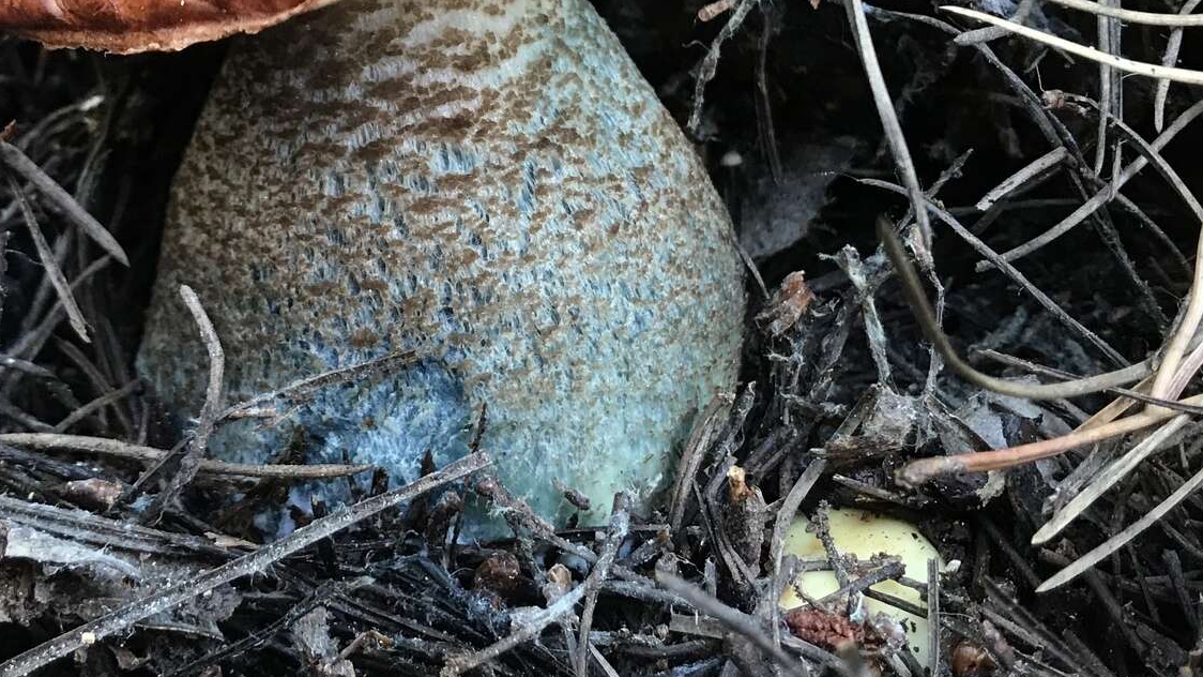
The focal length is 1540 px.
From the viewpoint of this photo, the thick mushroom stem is 7.0 inches away.
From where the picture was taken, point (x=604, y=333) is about 7.1 inches away.
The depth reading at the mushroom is 7.0 inches.
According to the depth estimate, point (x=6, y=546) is 6.0 inches from the camera.
